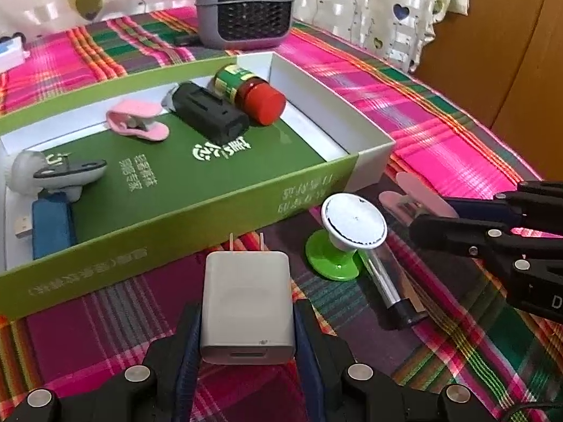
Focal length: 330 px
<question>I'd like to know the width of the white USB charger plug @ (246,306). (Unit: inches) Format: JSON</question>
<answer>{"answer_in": 1.2}</answer>
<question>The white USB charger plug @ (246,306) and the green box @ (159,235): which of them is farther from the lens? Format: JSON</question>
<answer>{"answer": "green box"}</answer>
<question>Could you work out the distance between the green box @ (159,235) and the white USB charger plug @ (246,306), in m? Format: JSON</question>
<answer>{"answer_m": 0.053}</answer>
